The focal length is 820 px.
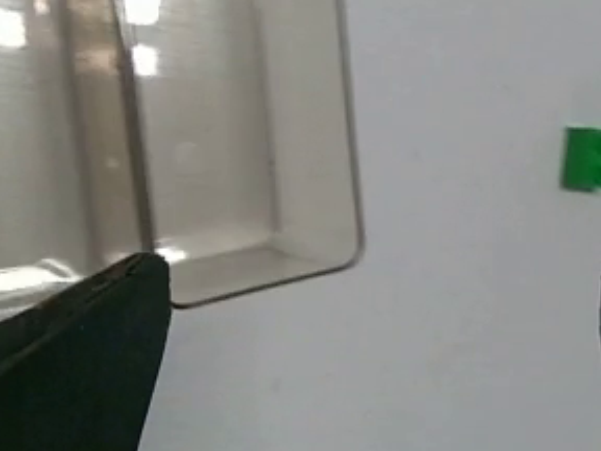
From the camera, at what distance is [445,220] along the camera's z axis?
1.309 feet

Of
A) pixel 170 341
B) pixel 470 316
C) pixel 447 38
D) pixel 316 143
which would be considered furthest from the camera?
pixel 470 316

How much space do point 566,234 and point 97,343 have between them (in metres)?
0.367

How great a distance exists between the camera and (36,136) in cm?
30.1

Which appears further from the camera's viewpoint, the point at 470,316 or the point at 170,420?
the point at 470,316

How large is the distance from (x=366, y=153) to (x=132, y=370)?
247 mm

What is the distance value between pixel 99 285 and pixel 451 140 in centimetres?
28.9

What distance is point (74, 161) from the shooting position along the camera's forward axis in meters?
0.309

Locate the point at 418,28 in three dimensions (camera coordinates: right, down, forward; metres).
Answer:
(0.056, -0.093, 0.378)

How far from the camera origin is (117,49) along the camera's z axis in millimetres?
312

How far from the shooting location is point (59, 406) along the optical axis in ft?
0.364

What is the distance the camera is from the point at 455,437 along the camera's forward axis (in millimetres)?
417

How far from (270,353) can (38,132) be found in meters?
0.131

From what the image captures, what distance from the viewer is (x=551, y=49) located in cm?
42.3

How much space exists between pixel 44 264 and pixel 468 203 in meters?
0.201

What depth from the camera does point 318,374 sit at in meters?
0.371

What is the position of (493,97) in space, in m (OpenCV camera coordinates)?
(0.098, -0.065, 0.406)

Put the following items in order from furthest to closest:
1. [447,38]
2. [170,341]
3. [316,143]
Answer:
[447,38], [316,143], [170,341]

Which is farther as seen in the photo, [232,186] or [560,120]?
[560,120]

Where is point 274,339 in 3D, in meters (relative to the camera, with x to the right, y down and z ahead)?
(-0.010, 0.048, 0.359)

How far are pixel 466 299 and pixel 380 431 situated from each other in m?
0.077

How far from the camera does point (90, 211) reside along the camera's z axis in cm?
31.4
